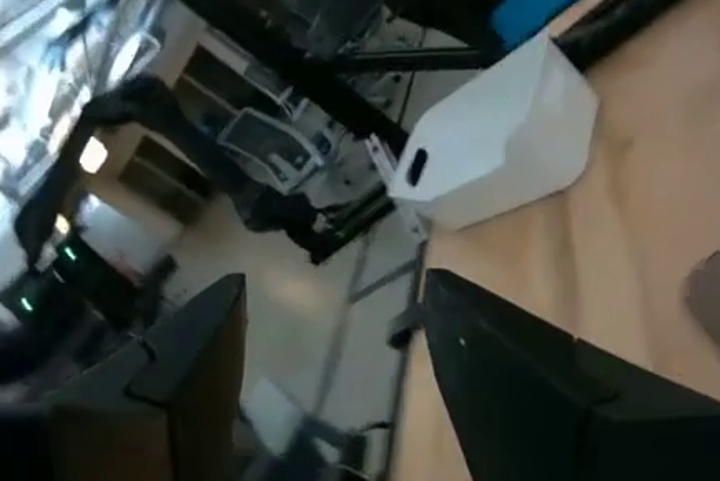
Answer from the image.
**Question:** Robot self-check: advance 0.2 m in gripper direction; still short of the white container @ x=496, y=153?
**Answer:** Yes

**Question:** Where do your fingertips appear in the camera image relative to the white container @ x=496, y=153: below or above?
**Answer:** The fingertips appear below the white container @ x=496, y=153 in the camera image.

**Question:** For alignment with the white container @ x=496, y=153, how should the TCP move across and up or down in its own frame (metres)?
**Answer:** Shift 0.186 m right and 0.078 m down.

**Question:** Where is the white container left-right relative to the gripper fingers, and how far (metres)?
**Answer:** Estimate: 0.186 m right.

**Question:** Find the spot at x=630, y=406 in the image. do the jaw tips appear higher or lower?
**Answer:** The jaw tips are higher in the image.

